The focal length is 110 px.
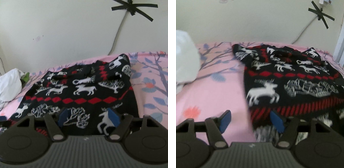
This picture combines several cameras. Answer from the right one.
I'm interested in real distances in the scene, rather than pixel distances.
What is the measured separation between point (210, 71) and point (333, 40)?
2.545 feet

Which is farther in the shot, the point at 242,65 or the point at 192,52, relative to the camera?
the point at 242,65

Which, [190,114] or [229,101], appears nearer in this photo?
[190,114]

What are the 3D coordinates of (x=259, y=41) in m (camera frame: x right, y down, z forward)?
(0.002, -0.208, 0.501)

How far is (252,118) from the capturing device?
0.485ft

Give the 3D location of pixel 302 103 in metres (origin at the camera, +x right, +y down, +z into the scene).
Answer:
(0.079, 0.036, 0.187)

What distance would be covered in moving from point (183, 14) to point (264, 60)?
1.392ft

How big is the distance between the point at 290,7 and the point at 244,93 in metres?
0.483

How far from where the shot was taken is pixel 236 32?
44.4cm

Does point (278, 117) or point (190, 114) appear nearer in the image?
point (278, 117)

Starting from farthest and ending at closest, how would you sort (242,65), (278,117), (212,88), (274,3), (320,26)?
1. (320,26)
2. (274,3)
3. (242,65)
4. (212,88)
5. (278,117)

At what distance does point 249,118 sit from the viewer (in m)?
0.157

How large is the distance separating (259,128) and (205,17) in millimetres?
478

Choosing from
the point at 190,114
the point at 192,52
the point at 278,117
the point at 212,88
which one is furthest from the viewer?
the point at 192,52

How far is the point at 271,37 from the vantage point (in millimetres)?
501

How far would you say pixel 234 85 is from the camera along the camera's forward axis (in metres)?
0.225

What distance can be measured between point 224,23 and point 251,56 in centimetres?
26.3

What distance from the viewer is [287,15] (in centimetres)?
44.0

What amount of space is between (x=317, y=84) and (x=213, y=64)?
0.976 feet

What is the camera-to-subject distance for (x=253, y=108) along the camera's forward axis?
6.28 inches

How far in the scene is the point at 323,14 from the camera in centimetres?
44.9

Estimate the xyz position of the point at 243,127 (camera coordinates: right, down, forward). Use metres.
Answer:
(-0.023, 0.062, 0.142)

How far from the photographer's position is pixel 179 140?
4.8 cm
